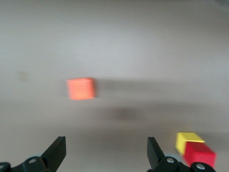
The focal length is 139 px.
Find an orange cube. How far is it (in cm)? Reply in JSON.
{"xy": [81, 89], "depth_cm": 34.6}
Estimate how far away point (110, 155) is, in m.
0.424
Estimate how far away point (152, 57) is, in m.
0.376
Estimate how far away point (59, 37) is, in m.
0.368
